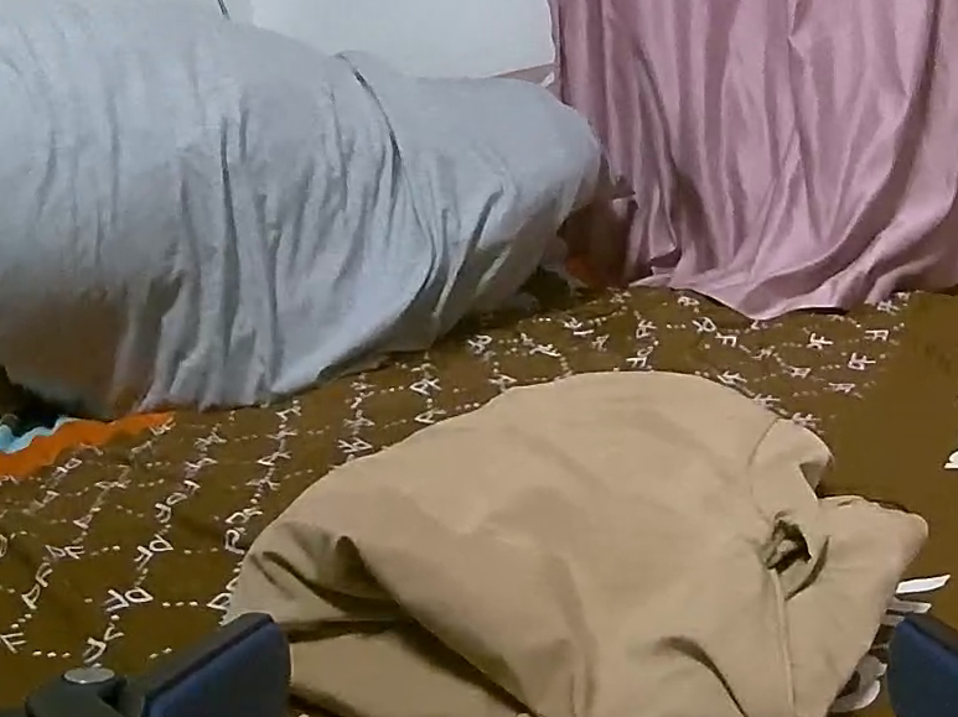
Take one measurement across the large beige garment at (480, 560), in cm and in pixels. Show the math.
Real size ≈ 26.0 cm
Edge pixels: (252, 546), (894, 586)
Apparent size = √((894 - 252)² + (586 - 546)²) = 643 px
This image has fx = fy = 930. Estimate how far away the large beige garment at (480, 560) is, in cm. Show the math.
Depth = focal length × real size / apparent size = 930 × 26.0 / 643 = 37.6 cm
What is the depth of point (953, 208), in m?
1.192
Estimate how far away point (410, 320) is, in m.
1.016
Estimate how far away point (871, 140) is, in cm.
113.9
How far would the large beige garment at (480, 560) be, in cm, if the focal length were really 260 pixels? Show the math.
Depth = focal length × real size / apparent size = 260 × 26.0 / 643 = 10.5 cm
